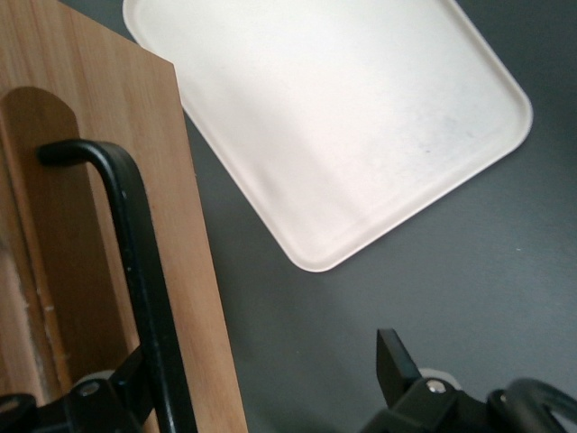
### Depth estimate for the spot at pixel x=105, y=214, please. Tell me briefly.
Roughly 6.0 in.

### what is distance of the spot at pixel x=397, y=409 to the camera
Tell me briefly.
It's roughly 3.3 in from the lens.

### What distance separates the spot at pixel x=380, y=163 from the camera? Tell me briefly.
Roughly 13.9 in.

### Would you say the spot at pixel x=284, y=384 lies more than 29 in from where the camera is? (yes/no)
no

